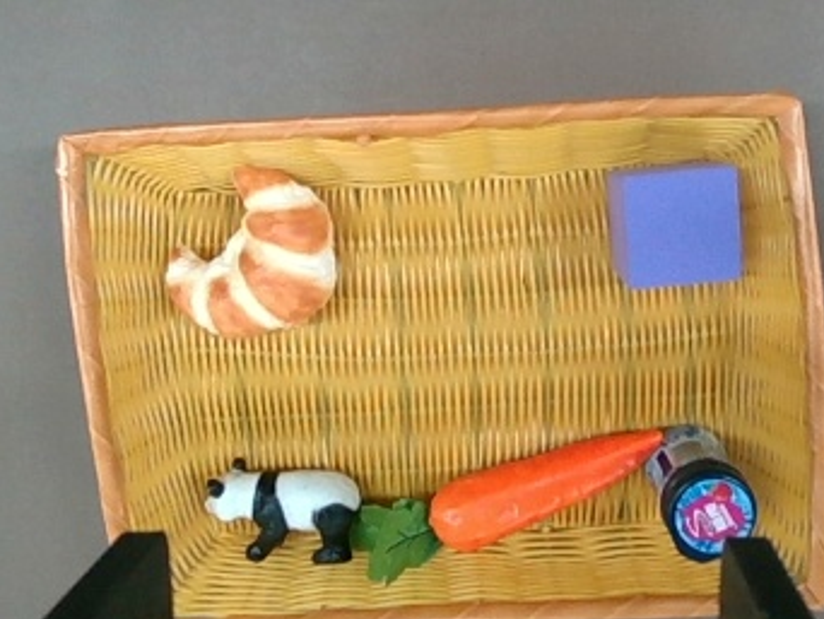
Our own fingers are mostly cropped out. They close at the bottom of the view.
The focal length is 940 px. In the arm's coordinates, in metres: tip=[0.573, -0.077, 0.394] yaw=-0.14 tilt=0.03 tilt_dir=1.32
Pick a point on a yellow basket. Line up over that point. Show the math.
Yellow basket: at (483, 338)
Going straight down, the gripper lands at: (485, 307)
Gap right in the image ≈ -0.001 m
Gap up in the image ≈ -0.018 m
Image right, in the arm's axes = (cos(yaw), sin(yaw)) = (cos(-0.14), sin(-0.14)) = (0.990, -0.140)
Image up, in the arm's axes = (-sin(yaw), cos(yaw)) = (0.140, 0.990)
Move = gap right * image right + gap up * image up = -0.001 * (0.990, -0.140) + (-0.018) * (0.140, 0.990) = (-0.004, -0.018) m
New position = tip + move = (0.573, -0.077) + (-0.004, -0.018) = (0.569, -0.095) m
Distance to move = sqrt((-0.004)^2 + (-0.018)^2) = 0.018 m
Lined up before the move (within 0.02 m)? 0.018 < 0.02, so yes
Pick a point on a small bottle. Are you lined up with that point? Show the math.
Small bottle: at (707, 499)
Going straight down, the gripper lands at: (485, 307)
Gap right in the image ≈ 0.114 m
Gap up in the image ≈ -0.091 m
Image right, in the arm's axes = (cos(yaw), sin(yaw)) = (cos(-0.14), sin(-0.14)) = (0.990, -0.140)
Image up, in the arm's axes = (-sin(yaw), cos(yaw)) = (0.140, 0.990)
Move = gap right * image right + gap up * image up = 0.114 * (0.990, -0.140) + (-0.091) * (0.140, 0.990) = (0.100, -0.106) m
New position = tip + move = (0.573, -0.077) + (0.100, -0.106) = (0.673, -0.183) m
Distance to move = sqrt(0.100^2 + (-0.106)^2) = 0.146 m
Lined up (within 0.02 m)? 0.146 >= 0.02, so no
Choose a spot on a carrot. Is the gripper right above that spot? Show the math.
Carrot: at (483, 507)
Going straight down, the gripper lands at: (485, 307)
Gap right in the image ≈ -0.002 m
Gap up in the image ≈ -0.111 m
Image right, in the arm's axes = (cos(yaw), sin(yaw)) = (cos(-0.14), sin(-0.14)) = (0.990, -0.140)
Image up, in the arm's axes = (-sin(yaw), cos(yaw)) = (0.140, 0.990)
Move = gap right * image right + gap up * image up = -0.002 * (0.990, -0.140) + (-0.111) * (0.140, 0.990) = (-0.018, -0.110) m
New position = tip + move = (0.573, -0.077) + (-0.018, -0.110) = (0.555, -0.187) m
Distance to move = sqrt((-0.018)^2 + (-0.110)^2) = 0.111 m
Lined up (within 0.02 m)? 0.111 >= 0.02, so no
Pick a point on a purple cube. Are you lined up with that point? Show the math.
Purple cube: at (675, 217)
Going straight down, the gripper lands at: (485, 307)
Gap right in the image ≈ 0.102 m
Gap up in the image ≈ 0.054 m
Image right, in the arm's axes = (cos(yaw), sin(yaw)) = (cos(-0.14), sin(-0.14)) = (0.990, -0.140)
Image up, in the arm's axes = (-sin(yaw), cos(yaw)) = (0.140, 0.990)
Move = gap right * image right + gap up * image up = 0.102 * (0.990, -0.140) + 0.054 * (0.140, 0.990) = (0.109, 0.039) m
New position = tip + move = (0.573, -0.077) + (0.109, 0.039) = (0.682, -0.038) m
Distance to move = sqrt(0.109^2 + 0.039^2) = 0.116 m
Lined up (within 0.02 m)? 0.116 >= 0.02, so no
